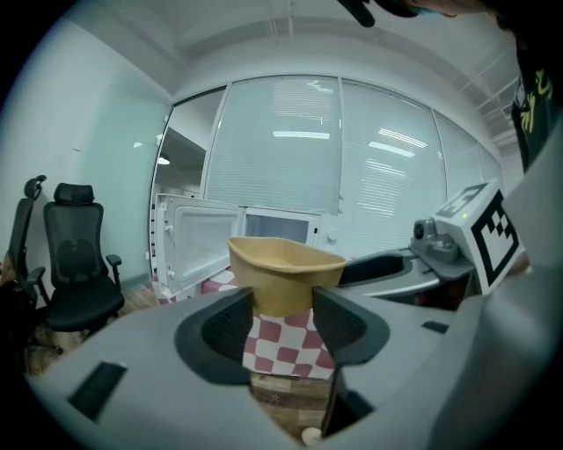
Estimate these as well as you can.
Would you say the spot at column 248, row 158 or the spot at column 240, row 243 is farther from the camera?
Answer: the spot at column 248, row 158
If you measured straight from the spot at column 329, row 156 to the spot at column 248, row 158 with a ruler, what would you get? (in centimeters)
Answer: 61.7 centimeters
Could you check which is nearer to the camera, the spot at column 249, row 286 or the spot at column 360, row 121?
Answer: the spot at column 249, row 286
